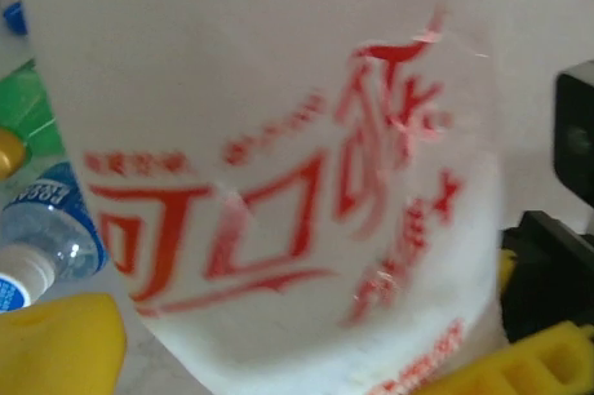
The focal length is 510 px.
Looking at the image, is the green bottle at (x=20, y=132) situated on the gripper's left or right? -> left
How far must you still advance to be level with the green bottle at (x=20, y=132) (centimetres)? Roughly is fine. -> 21
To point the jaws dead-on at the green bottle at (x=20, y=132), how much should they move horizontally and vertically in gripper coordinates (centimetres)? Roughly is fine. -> left by 22 / down by 6
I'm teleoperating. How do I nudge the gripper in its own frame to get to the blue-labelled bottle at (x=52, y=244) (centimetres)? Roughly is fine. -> left by 18 / down by 10 / forward by 15
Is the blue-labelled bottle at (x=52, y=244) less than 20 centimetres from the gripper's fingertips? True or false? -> false
